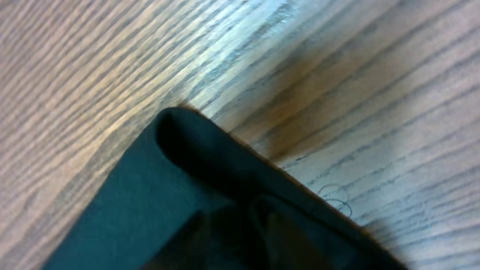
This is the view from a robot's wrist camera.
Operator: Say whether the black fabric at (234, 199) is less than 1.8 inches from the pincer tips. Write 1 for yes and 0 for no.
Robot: 1
